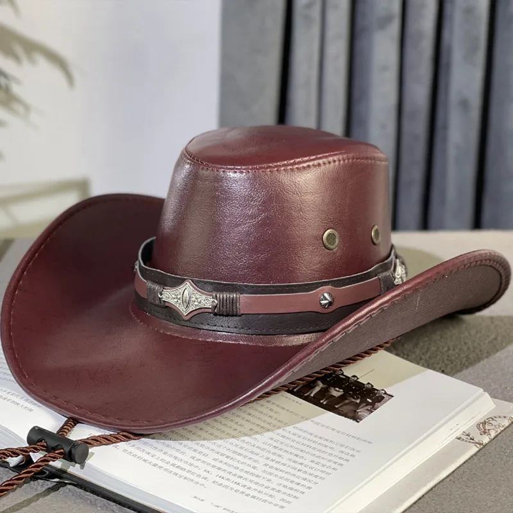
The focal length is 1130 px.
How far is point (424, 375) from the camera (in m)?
0.844
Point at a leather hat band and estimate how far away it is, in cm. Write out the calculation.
Pixel: (258, 298)
Edge pixels: (136, 300), (404, 277)
Size in the image = √((404 - 136)² + (300 - 277)²) = 269 px
True size ≈ 19.6 cm
Distance from the camera = focal length · true size / size in the image = 1130 · 19.6 / 269 = 82.3 cm
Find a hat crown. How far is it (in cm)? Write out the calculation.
Pixel: (273, 206)
Edge pixels: (161, 216), (388, 195)
Size in the image = √((388 - 161)² + (216 - 195)²) = 228 px
True size ≈ 16.7 cm
Distance from the camera = focal length · true size / size in the image = 1130 · 16.7 / 228 = 82.8 cm
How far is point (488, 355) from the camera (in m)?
0.924
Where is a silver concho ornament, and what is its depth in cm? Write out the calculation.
Pixel: (187, 298)
Edge pixels: (159, 294), (215, 302)
Size in the image = √((215 - 159)² + (302 - 294)²) = 57 px
True size ≈ 4.1 cm
Distance from the camera = focal length · true size / size in the image = 1130 · 4.1 / 57 = 81.3 cm
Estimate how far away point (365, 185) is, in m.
0.846
